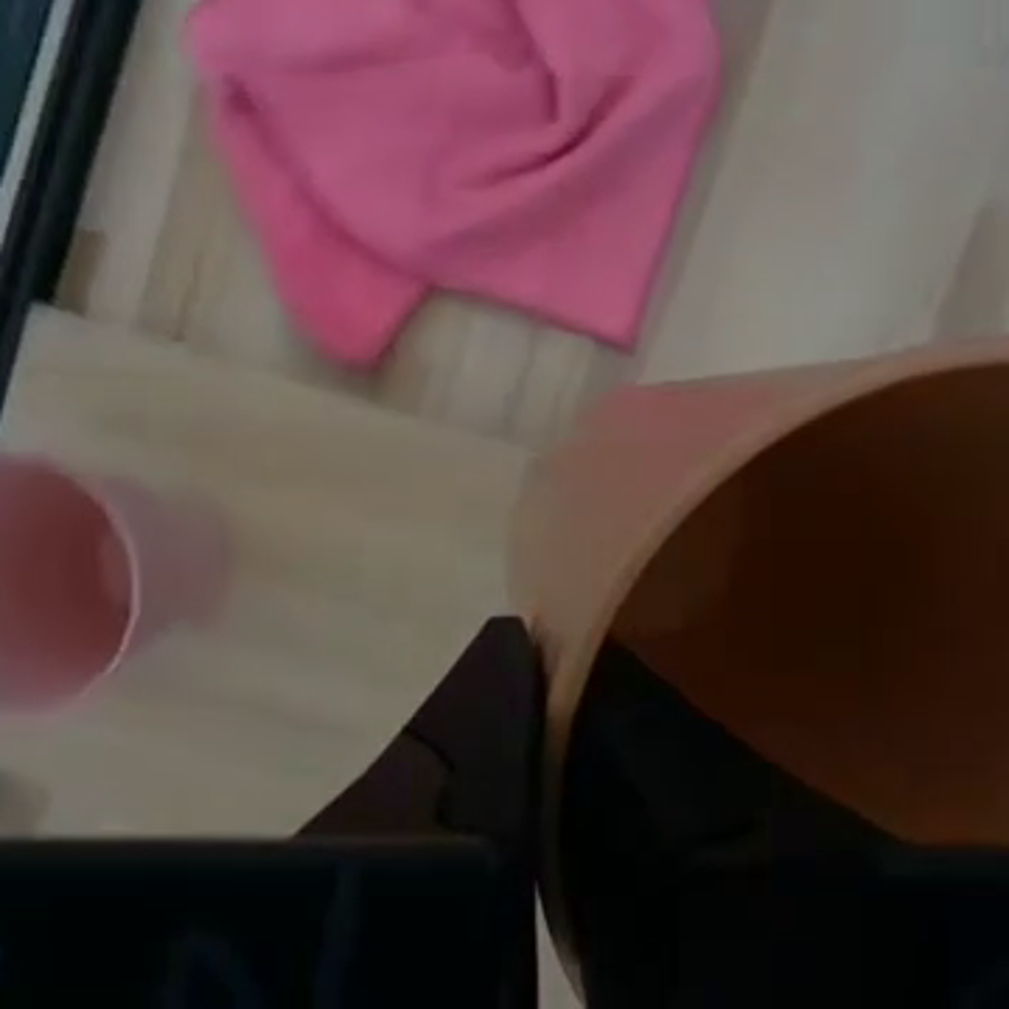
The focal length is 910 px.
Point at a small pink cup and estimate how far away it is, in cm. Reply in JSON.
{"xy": [49, 561], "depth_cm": 33.8}
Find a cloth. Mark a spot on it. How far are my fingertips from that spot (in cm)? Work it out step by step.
Where the fingertips would meet: pixel (547, 671), depth ≈ 11.0 cm
Cloth: pixel (461, 135), depth ≈ 38.6 cm
Ahead = object depth − fingertip depth = 38.6 − 11.0 = 27.6 cm
Right of the fingertips ≈ -1.1 cm
Down from the fingertips ≈ -18.0 cm
Total distance = √(ahead² + right² + down²) = √(27.6² + (-1.1)² + (-18.0)²) = 33.0 cm
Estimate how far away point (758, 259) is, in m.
0.39
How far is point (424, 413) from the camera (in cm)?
40.8
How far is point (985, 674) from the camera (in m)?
0.14
